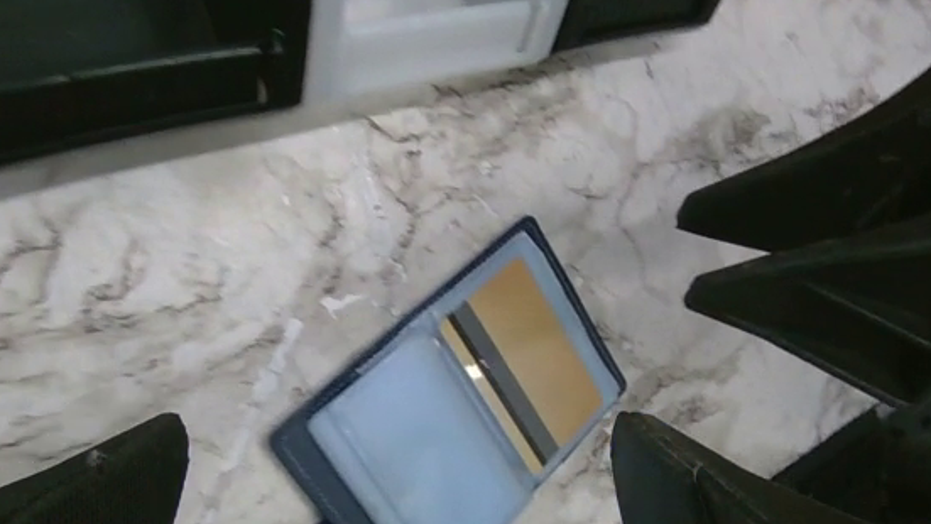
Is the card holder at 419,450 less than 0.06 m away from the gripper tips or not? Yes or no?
No.

